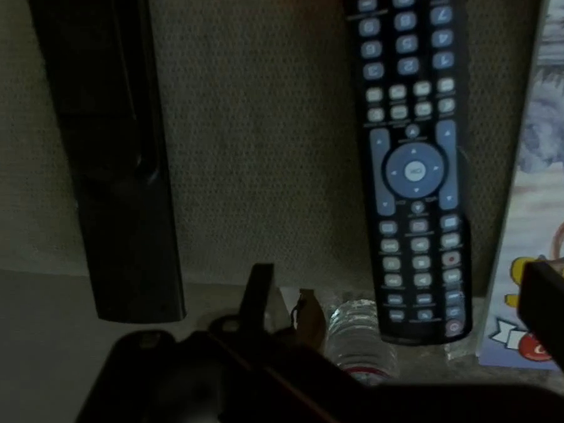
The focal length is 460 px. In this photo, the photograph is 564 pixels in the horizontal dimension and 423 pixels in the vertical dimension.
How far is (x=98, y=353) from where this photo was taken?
1.29m

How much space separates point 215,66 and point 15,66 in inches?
3.90

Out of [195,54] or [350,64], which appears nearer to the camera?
[350,64]

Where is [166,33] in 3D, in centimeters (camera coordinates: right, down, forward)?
(-5.4, -8.3, 22.0)

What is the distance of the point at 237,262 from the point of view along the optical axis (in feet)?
0.92

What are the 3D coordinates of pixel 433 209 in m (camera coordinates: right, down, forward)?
(0.070, -0.001, 0.208)

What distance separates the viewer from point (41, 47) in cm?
20.9

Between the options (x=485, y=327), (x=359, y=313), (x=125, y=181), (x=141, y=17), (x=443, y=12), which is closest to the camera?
(x=443, y=12)

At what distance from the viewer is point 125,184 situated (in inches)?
9.15

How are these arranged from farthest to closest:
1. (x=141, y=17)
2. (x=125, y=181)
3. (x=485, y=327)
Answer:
(x=485, y=327)
(x=125, y=181)
(x=141, y=17)

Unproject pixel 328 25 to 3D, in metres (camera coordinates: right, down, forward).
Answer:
(0.021, -0.084, 0.208)

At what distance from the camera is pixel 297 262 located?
271 mm

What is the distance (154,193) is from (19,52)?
0.09 m

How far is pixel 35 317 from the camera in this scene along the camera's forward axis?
1253mm

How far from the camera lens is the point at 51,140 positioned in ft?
0.81

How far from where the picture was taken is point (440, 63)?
18.2 centimetres

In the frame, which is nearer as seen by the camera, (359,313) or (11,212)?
(11,212)

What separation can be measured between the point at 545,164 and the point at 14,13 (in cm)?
26.1

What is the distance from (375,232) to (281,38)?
0.331ft

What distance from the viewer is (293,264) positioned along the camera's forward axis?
274 mm

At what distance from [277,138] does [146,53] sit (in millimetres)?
70

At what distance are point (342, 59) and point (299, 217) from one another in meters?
0.08

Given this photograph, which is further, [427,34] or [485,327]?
[485,327]
